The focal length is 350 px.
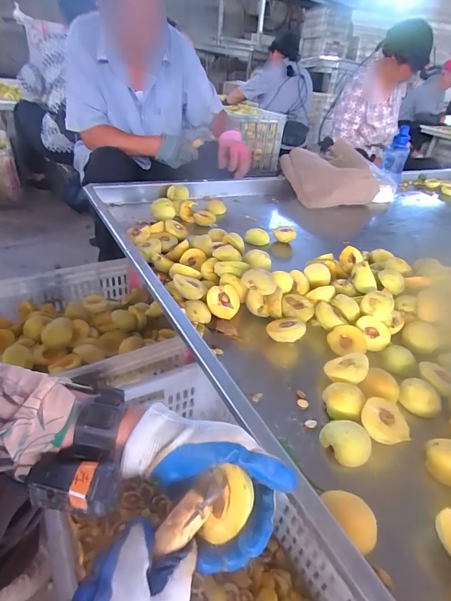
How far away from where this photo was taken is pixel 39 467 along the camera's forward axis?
0.278m

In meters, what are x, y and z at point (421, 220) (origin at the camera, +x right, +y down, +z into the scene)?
(0.926, -0.376, 1.673)

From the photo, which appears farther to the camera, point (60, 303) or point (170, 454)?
point (60, 303)

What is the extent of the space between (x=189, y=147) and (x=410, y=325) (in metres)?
0.797

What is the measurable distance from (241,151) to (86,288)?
56.7 cm

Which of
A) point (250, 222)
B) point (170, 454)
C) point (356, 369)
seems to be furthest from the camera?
point (250, 222)

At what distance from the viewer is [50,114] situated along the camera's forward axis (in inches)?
61.05

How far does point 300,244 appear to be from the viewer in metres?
1.081

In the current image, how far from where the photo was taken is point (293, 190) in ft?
3.868

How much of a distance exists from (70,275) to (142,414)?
66.6cm

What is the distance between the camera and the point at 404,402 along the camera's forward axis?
51.6 centimetres

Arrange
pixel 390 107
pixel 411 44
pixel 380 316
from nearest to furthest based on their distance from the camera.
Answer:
pixel 380 316, pixel 411 44, pixel 390 107

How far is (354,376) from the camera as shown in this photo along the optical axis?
0.501 metres

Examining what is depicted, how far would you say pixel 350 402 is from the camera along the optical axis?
18.44 inches

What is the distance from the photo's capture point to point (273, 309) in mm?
632

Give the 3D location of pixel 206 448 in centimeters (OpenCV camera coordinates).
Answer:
(-1.6, 12.1, 29.0)

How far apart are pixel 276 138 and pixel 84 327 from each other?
1360mm

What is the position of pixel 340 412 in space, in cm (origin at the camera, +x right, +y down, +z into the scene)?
(15.3, 14.9, 47.0)

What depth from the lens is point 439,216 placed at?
5.366ft

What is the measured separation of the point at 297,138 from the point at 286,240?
175.1cm

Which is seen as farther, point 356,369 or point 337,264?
point 337,264

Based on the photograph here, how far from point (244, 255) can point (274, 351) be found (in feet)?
0.803

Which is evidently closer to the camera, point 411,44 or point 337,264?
point 337,264
